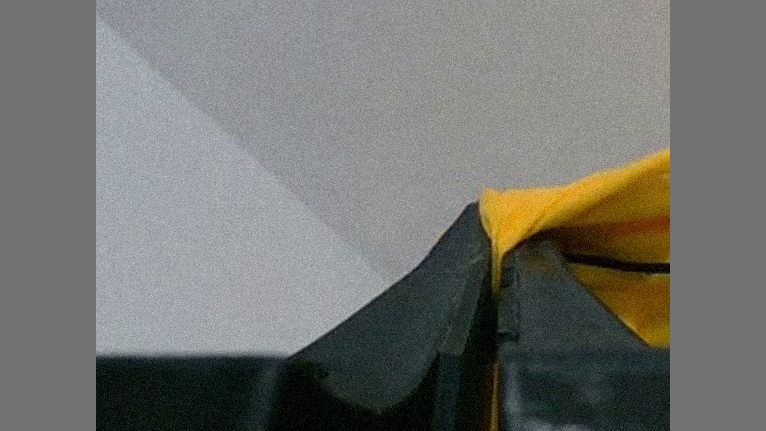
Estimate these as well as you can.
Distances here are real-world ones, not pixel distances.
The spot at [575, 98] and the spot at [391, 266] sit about two hundred sixty millimetres from each other.
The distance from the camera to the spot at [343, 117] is seven hundred twenty millimetres.
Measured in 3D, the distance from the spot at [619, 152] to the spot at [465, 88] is one hundred sixty-three millimetres.
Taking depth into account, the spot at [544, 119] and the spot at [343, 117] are one hundred seventy-eight millimetres apart.
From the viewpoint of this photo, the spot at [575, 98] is seven hundred one millimetres away.
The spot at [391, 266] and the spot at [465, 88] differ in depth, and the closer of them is the spot at [465, 88].
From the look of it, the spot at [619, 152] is seven hundred thirty-eight millimetres from the camera.
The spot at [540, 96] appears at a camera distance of seven hundred one millimetres.
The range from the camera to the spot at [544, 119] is seven hundred seventeen millimetres.
